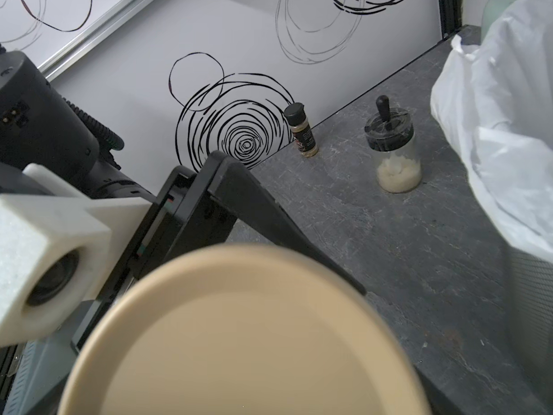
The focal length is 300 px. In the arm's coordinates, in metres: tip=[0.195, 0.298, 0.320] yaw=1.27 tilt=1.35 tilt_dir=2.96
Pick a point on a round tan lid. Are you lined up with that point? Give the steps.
Round tan lid: pixel (243, 364)
Where the gripper would land if lowered straight down: (244, 370)
Gap right in the image ≈ 0.016 m
Gap up in the image ≈ -0.013 m
Image right, in the arm's axes = (cos(yaw), sin(yaw)) = (cos(1.27), sin(1.27)) = (0.296, 0.955)
Image up, in the arm's axes = (-sin(yaw), cos(yaw)) = (-0.955, 0.296)
Move = gap right × image right + gap up × image up = 0.016 × (0.296, 0.955) + (-0.013) × (-0.955, 0.296) = (0.017, 0.011) m
Target = tip + move = (0.195, 0.298) + (0.017, 0.011) = (0.212, 0.309) m
Length of the move = √(0.017² + 0.011²) = 0.02025 m
Lined up (within 0.02 m)? 0.02025 ≥ 0.02, so no
